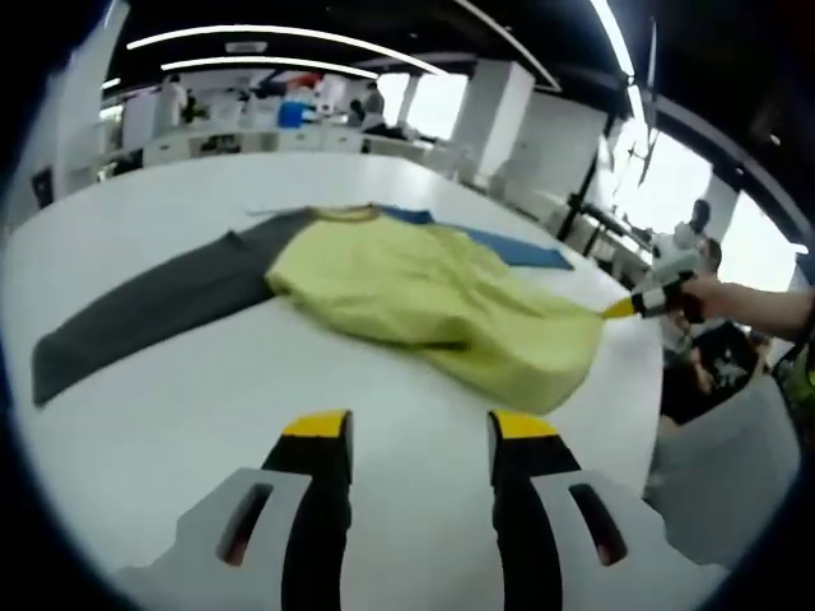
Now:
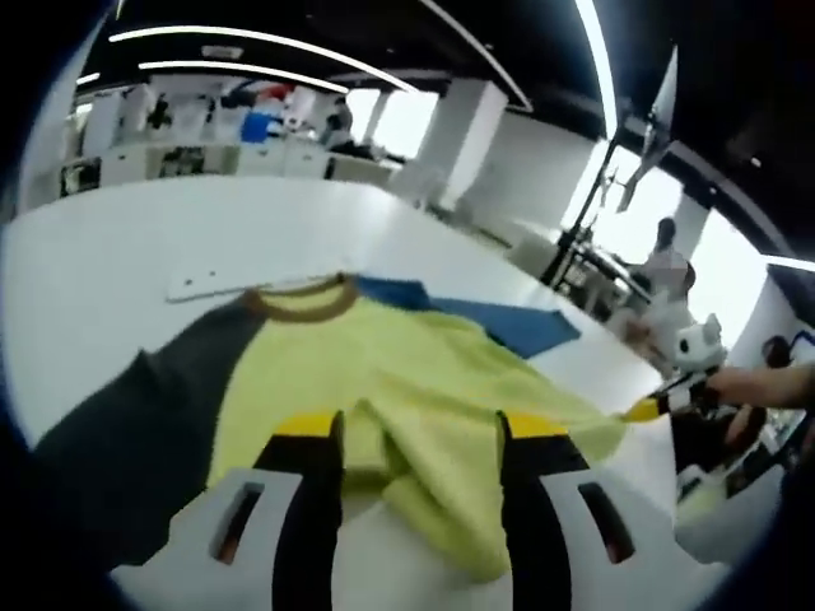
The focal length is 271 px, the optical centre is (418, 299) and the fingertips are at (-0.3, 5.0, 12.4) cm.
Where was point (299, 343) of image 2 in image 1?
[340, 233]
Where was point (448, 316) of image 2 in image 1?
[447, 228]
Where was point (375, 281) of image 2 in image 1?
[394, 210]
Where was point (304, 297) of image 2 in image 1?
[343, 213]
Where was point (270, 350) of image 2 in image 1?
[321, 234]
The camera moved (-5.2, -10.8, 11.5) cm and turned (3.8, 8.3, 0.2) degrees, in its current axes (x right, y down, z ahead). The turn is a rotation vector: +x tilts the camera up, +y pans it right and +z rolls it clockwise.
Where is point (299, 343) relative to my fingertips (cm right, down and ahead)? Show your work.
In image 1: (340, 233)
Lens distortion: too large to triangulate
Depth by eye ≈ 22.3 cm
Right of the camera ≈ -10.5 cm
Down from the camera ≈ 3.9 cm
From the fingertips = (right, down, depth) − fingertips = (-10.5, 3.9, 22.3) − (-0.3, 5.0, 12.4) = (-10.2, -1.1, 9.9) cm
Between the fingers? no
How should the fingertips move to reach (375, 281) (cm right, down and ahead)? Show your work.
In image 1: (394, 210)
Lens distortion: too large to triangulate
Depth by eye ≈ 36.0 cm
Right of the camera = (x − centre x) × depth / focal length = (375 − 418) × 36.0 / 271 = -5.7 cm
Down from the camera = (y − centre y) × depth / focal length = (281 − 299) × 36.0 / 271 = -2.4 cm
From the fingertips = (right, down, depth) − fingertips = (-5.7, -2.4, 36.0) − (-0.3, 5.0, 12.4) = (-5.4, -7.4, 23.6) cm
Between the fingers? no
